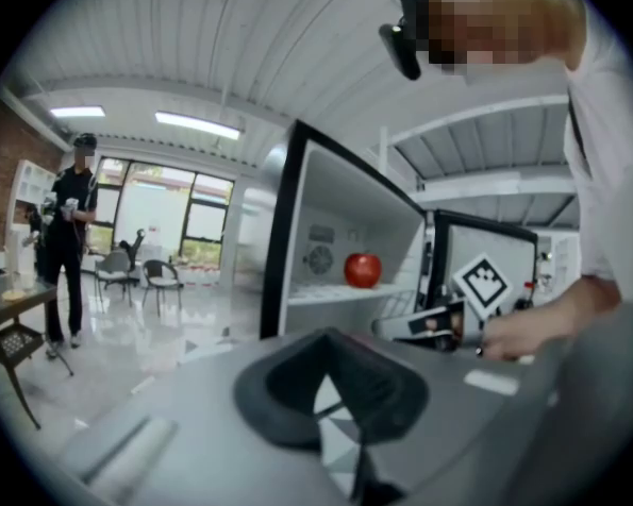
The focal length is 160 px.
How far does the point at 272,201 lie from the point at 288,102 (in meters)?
2.289

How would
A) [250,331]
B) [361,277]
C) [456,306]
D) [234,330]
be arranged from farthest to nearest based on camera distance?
1. [234,330]
2. [361,277]
3. [250,331]
4. [456,306]

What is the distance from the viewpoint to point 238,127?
1.988 m

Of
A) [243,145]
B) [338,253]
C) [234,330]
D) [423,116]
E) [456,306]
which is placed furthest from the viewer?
[243,145]

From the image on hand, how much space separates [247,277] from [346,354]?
0.194 m

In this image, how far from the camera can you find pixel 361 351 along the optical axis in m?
0.072

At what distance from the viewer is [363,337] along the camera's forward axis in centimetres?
9.2

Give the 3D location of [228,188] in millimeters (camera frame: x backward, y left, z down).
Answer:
(-3198, 1976, -1423)

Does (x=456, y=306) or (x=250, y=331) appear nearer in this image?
(x=456, y=306)

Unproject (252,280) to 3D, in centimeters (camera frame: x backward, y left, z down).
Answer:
(-20.1, 8.3, 3.6)

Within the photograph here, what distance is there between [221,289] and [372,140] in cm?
360.8

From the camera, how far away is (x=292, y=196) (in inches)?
6.70

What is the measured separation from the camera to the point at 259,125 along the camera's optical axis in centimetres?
198.3

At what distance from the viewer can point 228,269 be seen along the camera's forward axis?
9.842ft

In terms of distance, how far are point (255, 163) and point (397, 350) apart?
3940 millimetres

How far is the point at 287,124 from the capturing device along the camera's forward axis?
181.2 cm

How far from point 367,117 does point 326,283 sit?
89.29 inches

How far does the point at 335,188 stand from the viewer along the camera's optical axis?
0.949 feet

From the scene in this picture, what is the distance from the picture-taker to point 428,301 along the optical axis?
0.347 meters

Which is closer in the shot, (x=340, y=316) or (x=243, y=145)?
(x=340, y=316)

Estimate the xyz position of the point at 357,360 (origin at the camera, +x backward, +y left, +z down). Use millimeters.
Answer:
(-71, -20, 55)

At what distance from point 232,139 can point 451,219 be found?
332.9cm

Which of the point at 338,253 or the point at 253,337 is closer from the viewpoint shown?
the point at 253,337
